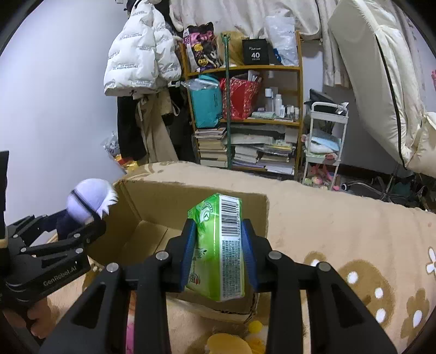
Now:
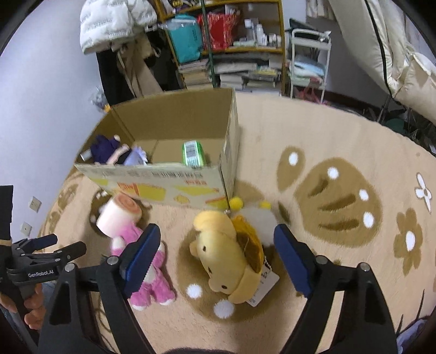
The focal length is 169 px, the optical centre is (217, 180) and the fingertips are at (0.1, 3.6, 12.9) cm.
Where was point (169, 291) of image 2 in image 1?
out of view
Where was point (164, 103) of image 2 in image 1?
[182, 195]
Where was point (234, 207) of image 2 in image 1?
[254, 330]
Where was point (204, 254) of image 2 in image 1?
out of view
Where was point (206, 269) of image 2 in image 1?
out of view
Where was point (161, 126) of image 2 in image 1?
[175, 216]
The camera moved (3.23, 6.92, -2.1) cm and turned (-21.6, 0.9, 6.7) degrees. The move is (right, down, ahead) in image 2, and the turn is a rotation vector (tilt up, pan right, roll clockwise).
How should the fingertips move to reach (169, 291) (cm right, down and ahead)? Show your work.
Match in image 1: out of view, so can't triangulate
Depth by eye ≈ 17.8 cm
Right of the camera ≈ -6.2 cm
Down from the camera ≈ 14.5 cm
Offset = (right, down, depth) − fingertips = (-6.2, 14.5, 17.8) − (0.1, 3.6, 12.9) = (-6.3, 10.9, 4.9) cm
Between the fingers? no
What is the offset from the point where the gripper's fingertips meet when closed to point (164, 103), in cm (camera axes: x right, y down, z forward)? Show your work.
Match in image 1: (182, 195)
Lens distortion: too large to triangulate
Depth by eye ≈ 25.5 cm
Right of the camera ≈ -8.9 cm
Down from the camera ≈ -13.1 cm
Offset = (right, down, depth) − fingertips = (-8.9, -13.1, 25.5) − (0.1, 3.6, 12.9) = (-9.0, -16.7, 12.6) cm
Between the fingers? no
